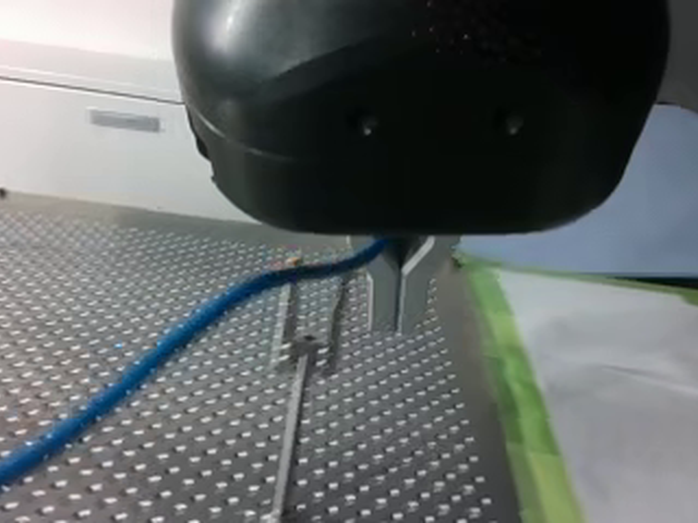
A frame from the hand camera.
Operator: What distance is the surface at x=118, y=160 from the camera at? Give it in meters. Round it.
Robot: 1.21 meters
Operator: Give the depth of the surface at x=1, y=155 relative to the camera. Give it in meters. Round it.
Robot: 1.20 meters
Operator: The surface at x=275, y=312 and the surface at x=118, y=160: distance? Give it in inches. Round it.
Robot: 29 inches
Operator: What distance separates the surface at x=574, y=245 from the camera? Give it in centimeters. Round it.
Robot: 88 centimeters
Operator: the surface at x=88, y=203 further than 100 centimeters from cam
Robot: no
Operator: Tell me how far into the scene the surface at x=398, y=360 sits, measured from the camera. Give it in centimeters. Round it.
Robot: 56 centimeters
